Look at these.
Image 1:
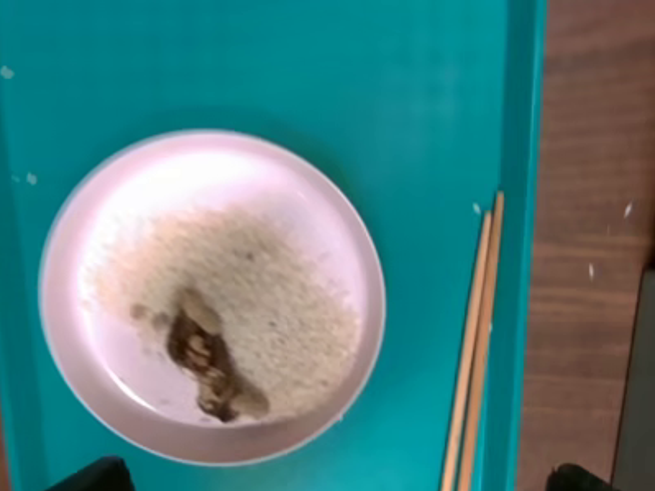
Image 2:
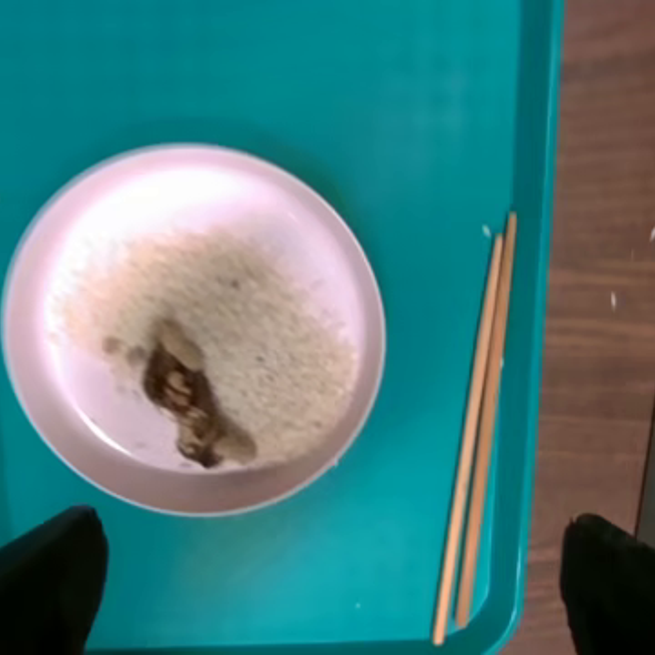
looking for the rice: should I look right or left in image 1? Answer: Left.
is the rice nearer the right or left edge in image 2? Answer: Left.
